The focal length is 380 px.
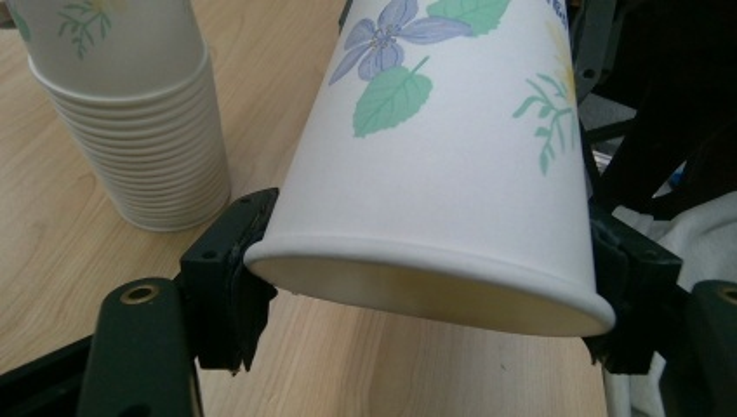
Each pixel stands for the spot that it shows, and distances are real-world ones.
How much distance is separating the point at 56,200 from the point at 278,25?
0.265m

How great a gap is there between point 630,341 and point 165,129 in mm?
188

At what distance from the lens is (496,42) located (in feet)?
0.193

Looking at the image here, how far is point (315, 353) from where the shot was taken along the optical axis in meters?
0.207

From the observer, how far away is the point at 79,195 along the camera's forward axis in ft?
0.779

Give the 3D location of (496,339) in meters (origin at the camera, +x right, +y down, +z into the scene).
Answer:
(0.078, 0.080, 0.230)

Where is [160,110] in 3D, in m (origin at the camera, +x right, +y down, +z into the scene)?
(-0.092, -0.044, 0.167)

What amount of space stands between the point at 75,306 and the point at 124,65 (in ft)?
0.440

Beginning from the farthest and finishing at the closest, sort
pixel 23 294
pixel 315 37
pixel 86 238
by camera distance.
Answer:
1. pixel 315 37
2. pixel 86 238
3. pixel 23 294

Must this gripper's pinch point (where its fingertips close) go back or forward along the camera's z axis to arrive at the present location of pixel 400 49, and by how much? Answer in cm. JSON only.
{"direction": "back", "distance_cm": 5.3}

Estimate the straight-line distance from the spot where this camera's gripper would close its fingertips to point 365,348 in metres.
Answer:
0.123

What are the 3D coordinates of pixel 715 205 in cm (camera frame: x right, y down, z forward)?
(25.5, -0.2, 27.5)

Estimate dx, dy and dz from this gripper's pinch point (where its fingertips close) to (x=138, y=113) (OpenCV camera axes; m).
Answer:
(-0.110, -0.049, 0.050)

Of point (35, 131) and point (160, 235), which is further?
point (35, 131)

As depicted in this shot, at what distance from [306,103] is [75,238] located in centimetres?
19.3

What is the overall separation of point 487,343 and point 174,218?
0.666 ft

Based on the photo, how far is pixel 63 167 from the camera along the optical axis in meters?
0.247

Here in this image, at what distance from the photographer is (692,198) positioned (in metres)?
0.297

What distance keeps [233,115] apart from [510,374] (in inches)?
10.63

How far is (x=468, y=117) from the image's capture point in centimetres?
5.3

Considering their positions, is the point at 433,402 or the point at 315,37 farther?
the point at 315,37

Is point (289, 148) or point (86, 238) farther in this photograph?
point (289, 148)

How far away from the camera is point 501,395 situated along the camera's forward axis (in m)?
0.212

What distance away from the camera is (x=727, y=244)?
262mm

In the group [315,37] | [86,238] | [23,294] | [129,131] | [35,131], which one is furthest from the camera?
[315,37]

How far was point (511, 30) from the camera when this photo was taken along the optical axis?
0.061 meters

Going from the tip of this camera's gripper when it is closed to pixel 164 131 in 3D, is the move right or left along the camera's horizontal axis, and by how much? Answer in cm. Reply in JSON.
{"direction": "left", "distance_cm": 10.5}
